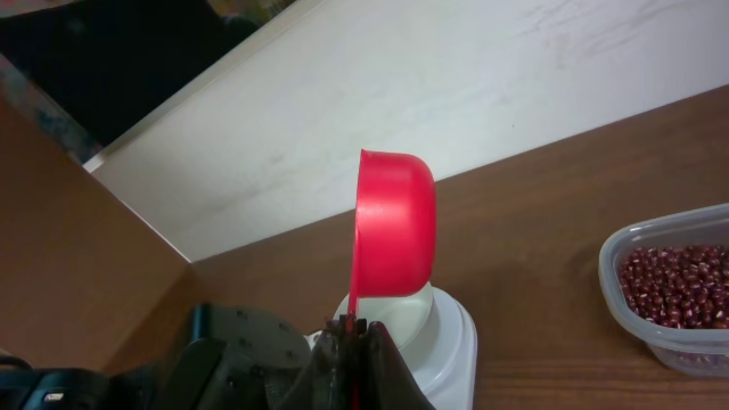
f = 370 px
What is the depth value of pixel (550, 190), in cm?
51.6
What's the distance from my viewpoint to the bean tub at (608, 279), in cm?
28.9
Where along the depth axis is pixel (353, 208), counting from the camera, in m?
0.798
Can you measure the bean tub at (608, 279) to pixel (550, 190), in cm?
25.1
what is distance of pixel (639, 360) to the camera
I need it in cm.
30.0
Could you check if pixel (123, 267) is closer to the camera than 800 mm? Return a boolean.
false
